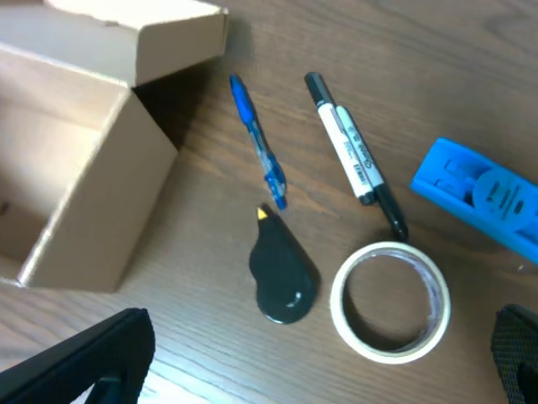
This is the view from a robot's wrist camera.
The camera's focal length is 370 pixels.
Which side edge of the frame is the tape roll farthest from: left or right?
Left
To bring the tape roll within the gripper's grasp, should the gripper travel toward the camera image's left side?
No
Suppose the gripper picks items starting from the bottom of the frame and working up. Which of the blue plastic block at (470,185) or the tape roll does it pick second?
The blue plastic block
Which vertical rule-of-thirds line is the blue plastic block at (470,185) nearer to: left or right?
Right
